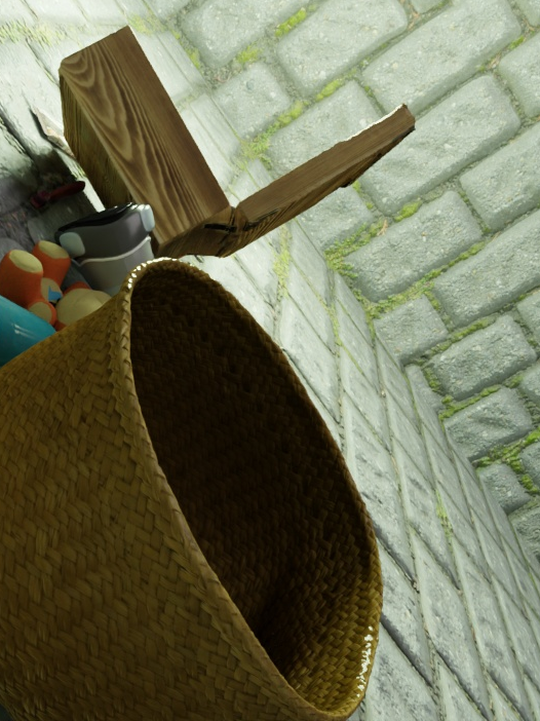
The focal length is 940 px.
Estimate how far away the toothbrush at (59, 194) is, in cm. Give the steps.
Opposite edges: (31, 205), (84, 181)
Actual size across the view ≈ 7.1 cm
Apparent size = √((84 − 31)² + (205 − 181)²) = 58 px
Depth = focal length × actual size ÷ apparent size = 940 × 7.1 ÷ 58 = 115.1 cm
